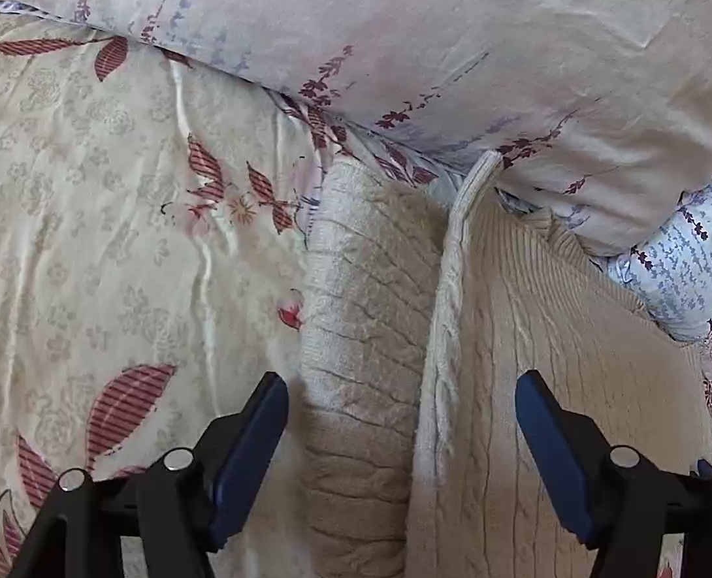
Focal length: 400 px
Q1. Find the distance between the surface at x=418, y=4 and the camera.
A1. 0.111 m

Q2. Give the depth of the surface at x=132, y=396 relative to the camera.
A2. 0.096 m

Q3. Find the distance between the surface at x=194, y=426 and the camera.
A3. 0.103 m

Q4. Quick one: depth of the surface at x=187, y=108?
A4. 0.138 m

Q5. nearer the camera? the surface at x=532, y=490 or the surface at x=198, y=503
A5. the surface at x=198, y=503

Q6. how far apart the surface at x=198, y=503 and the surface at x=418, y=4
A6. 0.155 m

